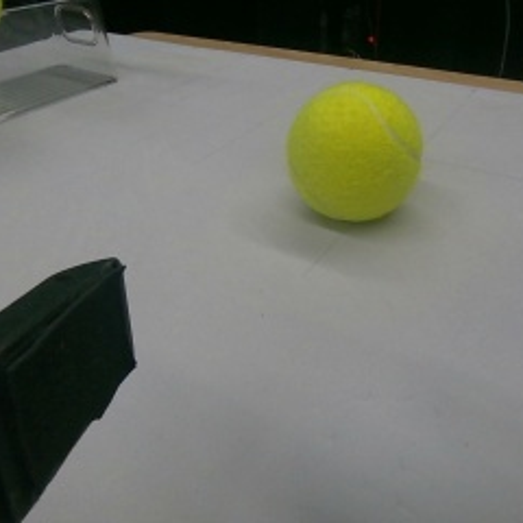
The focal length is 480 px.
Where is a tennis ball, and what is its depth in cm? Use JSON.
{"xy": [354, 134], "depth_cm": 20.2}
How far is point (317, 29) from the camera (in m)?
1.42
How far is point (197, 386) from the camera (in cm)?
16.7
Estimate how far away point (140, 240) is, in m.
0.24
